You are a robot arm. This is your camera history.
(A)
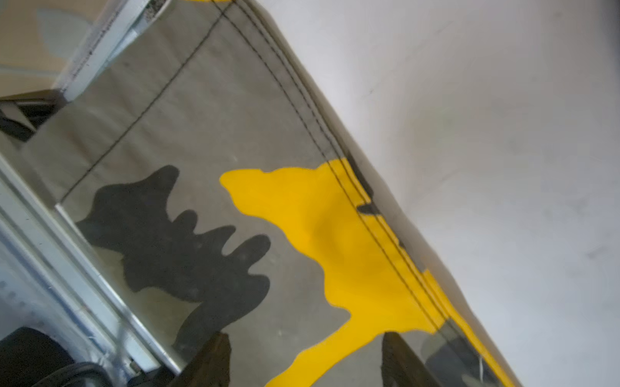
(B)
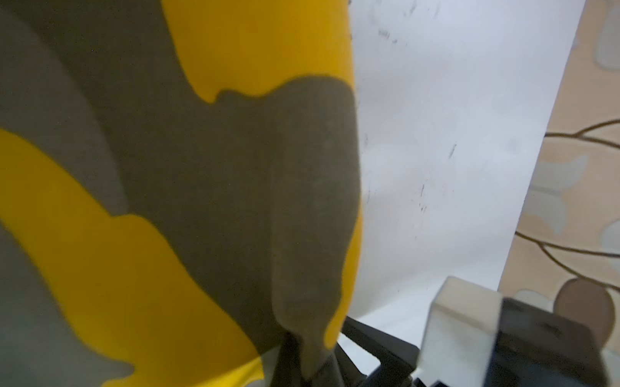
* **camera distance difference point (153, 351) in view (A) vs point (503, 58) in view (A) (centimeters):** 10.7
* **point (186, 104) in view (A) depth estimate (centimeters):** 12.2
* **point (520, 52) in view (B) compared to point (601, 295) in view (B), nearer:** point (520, 52) in view (B)
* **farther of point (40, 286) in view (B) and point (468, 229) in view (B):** point (468, 229) in view (B)
